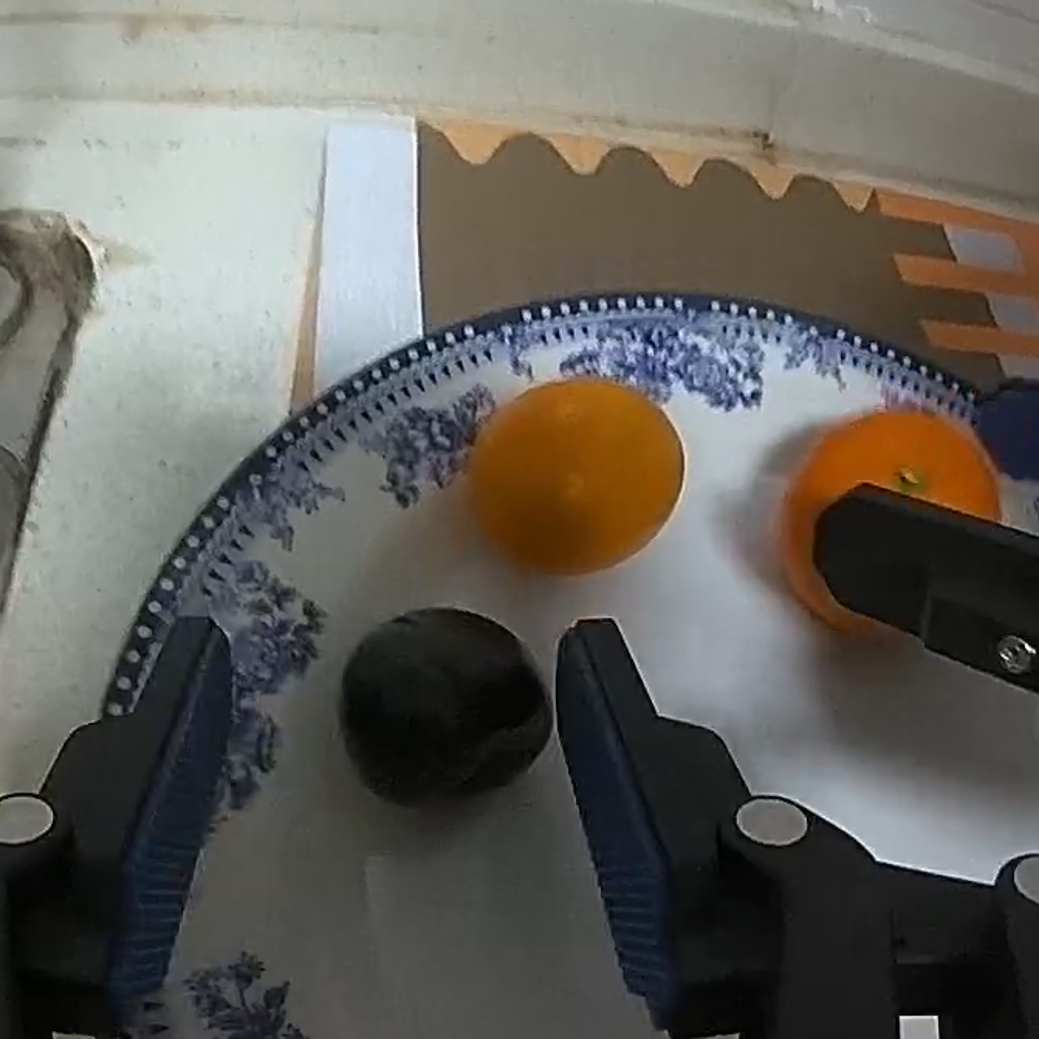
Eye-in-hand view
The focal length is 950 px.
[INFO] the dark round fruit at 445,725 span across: 2.6 centimeters
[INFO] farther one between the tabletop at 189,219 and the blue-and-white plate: the tabletop
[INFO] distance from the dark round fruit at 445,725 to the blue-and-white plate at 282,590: 3.9 centimeters
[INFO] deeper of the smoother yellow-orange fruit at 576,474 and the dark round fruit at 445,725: the smoother yellow-orange fruit
